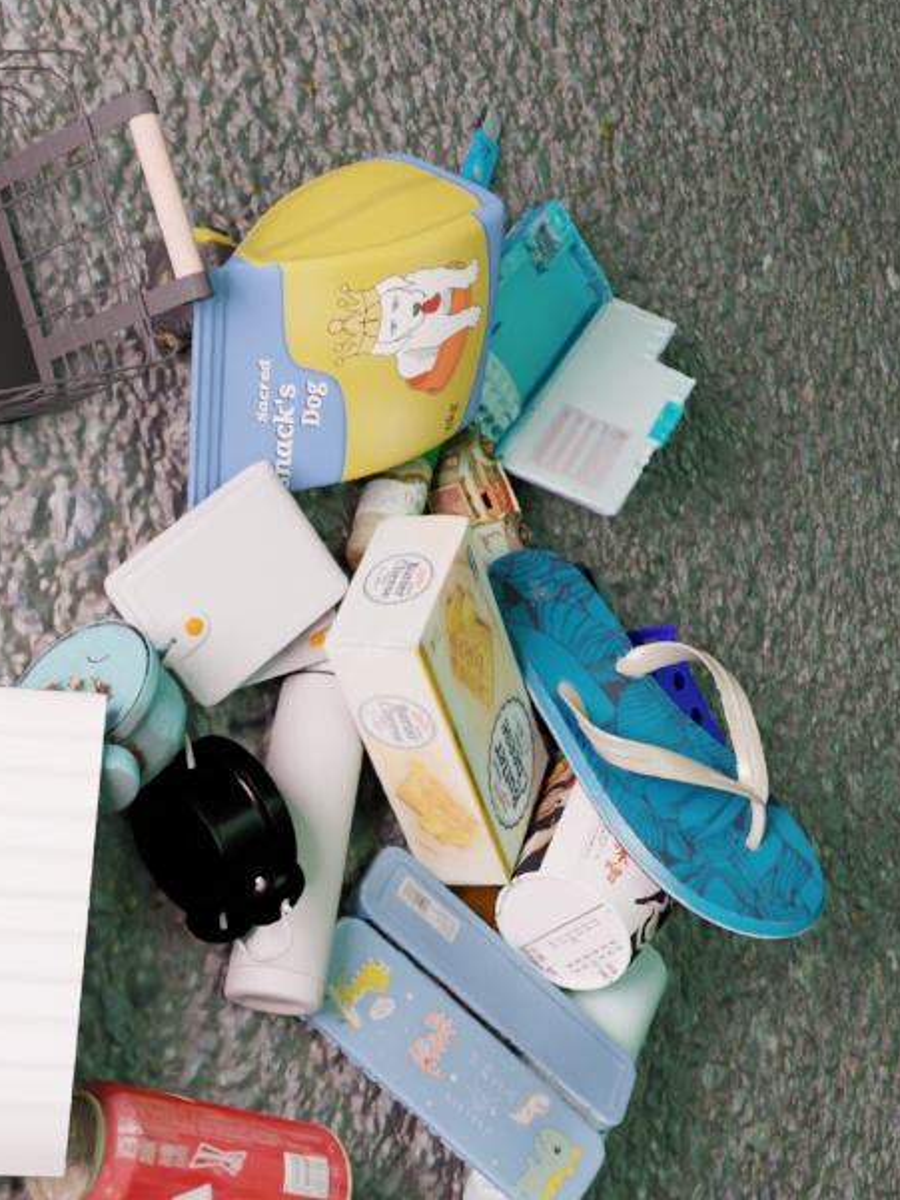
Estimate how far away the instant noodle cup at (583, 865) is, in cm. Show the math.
Edge pixels: (542, 789), (651, 937)
Physical size parallel to the image plane: about 11.4 cm
Size in the image = sqrt((651 - 542)^2 + (937 - 789)^2) = 184 px
Focal length: about 1830 px
Depth = focal length * physical size / size in the image = 1830 * 11.4 / 184 = 113.4 cm
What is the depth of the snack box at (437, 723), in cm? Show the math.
Edge pixels: (381, 523), (499, 886)
Physical size parallel to the image plane: about 22.2 cm
Size in the image = sqrt((499 - 381)^2 + (886 - 523)^2) = 382 px
Depth = focal length * physical size / size in the image = 1830 * 22.2 / 382 = 106.4 cm
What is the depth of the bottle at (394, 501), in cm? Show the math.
Edge pixels: (432, 452), (350, 569)
Physical size parallel to the image plane: about 8.9 cm
Size in the image = sqrt((432 - 350)^2 + (569 - 452)^2) = 143 px
Depth = focal length * physical size / size in the image = 1830 * 8.9 / 143 = 113.9 cm
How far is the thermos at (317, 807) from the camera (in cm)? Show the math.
Edge pixels: (328, 669), (269, 1013)
Physical size parallel to the image plane: about 19.5 cm
Size in the image = sqrt((328 - 269)^2 + (1013 - 669)^2) = 349 px
Depth = focal length * physical size / size in the image = 1830 * 19.5 / 349 = 102.2 cm
